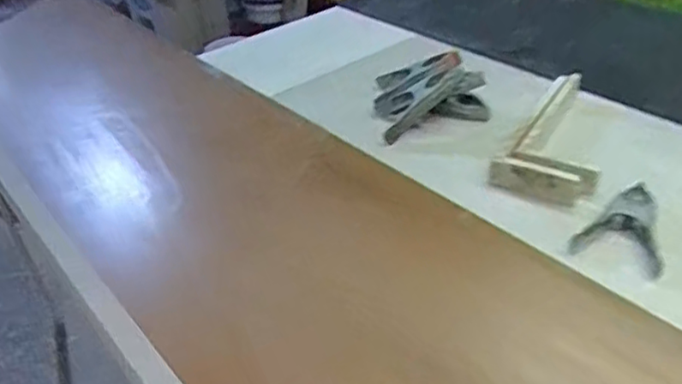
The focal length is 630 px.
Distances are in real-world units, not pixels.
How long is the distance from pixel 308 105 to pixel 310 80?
6.9 centimetres

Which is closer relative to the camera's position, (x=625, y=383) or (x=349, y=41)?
(x=625, y=383)

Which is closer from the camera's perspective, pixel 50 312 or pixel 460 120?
pixel 460 120

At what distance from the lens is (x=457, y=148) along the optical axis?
1075 millimetres

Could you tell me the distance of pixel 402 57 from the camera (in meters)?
1.297

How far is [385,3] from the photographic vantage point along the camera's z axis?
1379mm

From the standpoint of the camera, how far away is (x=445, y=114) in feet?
3.444

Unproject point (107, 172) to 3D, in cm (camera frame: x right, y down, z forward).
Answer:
(-39.6, -3.3, 107.2)

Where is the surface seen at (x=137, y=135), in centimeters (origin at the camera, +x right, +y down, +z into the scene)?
(-36.3, -10.0, 112.9)

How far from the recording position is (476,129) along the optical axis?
1068 mm

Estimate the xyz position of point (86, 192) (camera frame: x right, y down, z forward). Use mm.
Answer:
(-413, 1, 1028)

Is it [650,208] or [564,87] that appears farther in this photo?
[564,87]

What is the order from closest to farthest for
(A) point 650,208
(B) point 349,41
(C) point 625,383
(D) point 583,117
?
(C) point 625,383, (A) point 650,208, (D) point 583,117, (B) point 349,41

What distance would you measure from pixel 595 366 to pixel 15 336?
2.066 meters

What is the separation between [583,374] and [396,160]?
1.640ft

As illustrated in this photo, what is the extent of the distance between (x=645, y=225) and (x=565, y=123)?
234 millimetres

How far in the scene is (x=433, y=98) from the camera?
1.020 metres

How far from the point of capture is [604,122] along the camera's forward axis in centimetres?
100.6

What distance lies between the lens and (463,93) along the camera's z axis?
3.396ft

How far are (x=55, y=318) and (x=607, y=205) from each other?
1883 mm

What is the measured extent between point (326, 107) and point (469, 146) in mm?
369

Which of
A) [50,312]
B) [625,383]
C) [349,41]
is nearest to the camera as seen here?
[625,383]

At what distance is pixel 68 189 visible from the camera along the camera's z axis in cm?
101.8
